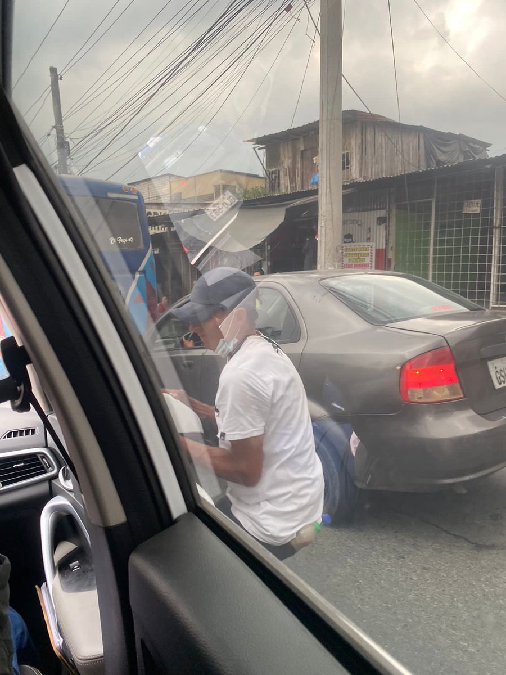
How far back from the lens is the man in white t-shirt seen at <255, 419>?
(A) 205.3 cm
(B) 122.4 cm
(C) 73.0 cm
(A)

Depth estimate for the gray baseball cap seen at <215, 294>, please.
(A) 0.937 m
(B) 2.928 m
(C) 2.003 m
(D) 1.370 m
(C)

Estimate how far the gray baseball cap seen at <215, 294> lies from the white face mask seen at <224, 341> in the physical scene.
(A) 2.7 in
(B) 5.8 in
(B)

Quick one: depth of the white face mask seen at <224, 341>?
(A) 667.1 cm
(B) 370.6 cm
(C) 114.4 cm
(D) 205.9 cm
(D)

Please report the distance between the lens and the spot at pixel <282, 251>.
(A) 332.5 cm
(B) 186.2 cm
(B)

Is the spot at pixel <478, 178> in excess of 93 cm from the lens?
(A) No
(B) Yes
(B)

